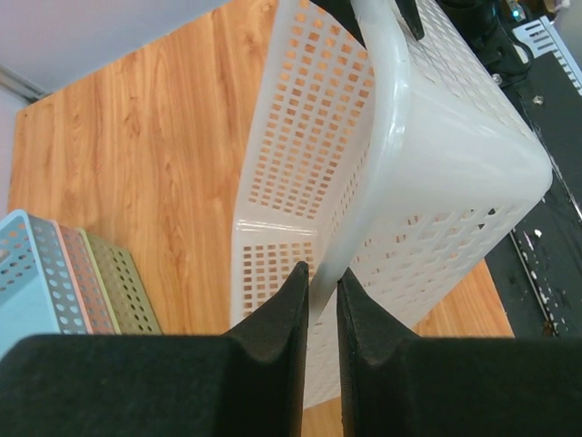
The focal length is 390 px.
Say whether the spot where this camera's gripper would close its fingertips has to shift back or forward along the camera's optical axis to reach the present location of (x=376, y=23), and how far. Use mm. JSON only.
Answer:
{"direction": "back", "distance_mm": 30}

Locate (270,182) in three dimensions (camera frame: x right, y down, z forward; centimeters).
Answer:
(-1.9, -3.4, 38.2)

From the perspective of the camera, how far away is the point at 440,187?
135 mm

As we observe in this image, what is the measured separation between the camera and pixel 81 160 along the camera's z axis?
0.69 m

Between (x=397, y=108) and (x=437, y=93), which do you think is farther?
(x=437, y=93)

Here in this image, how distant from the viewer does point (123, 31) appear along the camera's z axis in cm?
74.8

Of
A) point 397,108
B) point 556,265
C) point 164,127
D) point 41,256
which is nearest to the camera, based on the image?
point 397,108

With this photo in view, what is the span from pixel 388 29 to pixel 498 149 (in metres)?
0.06

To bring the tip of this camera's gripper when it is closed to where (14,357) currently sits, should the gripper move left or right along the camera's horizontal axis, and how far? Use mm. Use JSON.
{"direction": "left", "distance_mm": 36}

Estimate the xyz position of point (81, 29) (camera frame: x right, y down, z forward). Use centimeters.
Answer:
(-37.3, -33.7, 73.4)

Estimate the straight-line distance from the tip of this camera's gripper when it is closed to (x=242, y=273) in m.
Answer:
0.24

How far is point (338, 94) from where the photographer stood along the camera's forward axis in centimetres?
30.6

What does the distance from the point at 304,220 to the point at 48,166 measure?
536 millimetres

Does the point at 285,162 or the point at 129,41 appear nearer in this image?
the point at 285,162

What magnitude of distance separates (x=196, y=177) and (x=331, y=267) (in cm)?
46.6

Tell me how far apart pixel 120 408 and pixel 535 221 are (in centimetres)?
43.0

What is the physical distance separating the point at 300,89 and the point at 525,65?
0.29 m

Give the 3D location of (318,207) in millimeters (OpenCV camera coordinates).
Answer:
(29, -11, 398)

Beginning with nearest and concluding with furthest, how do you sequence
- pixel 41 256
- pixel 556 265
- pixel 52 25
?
pixel 556 265 → pixel 41 256 → pixel 52 25

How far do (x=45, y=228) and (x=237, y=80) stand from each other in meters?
0.32

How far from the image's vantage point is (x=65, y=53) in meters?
0.77

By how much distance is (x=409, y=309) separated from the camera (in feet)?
0.72

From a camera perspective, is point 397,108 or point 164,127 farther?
point 164,127

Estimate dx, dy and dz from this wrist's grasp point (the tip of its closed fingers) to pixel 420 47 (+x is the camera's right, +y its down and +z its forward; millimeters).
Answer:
(40, -89, 5)

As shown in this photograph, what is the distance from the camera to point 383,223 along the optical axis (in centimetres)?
14.0

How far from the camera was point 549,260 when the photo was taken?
1.177ft

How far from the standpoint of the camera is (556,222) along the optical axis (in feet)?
1.20
